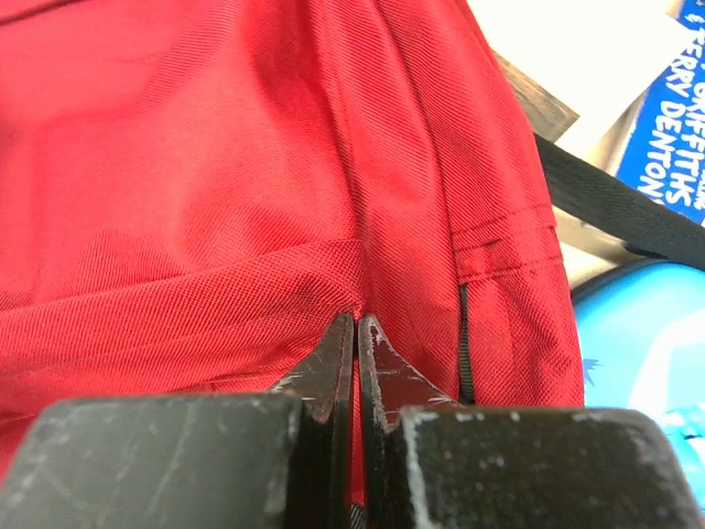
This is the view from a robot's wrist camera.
Less than 10 in from the camera: is that where the blue pencil case at (x=649, y=330) is?
Yes.

What's the distance from my viewpoint to the spot at (x=577, y=285)? Measure in inches. Leave out the unit.
8.5

What depth would a depth sensor at the camera report for the spot at (x=169, y=339)? Measure in inches. Leave out the unit.
6.2

Estimate depth: the spot at (x=597, y=390). Measure in inches. Leave out the unit.
7.4

Is the spot at (x=578, y=246) nearer to the point the photo was taken from than the spot at (x=324, y=228)?
No.

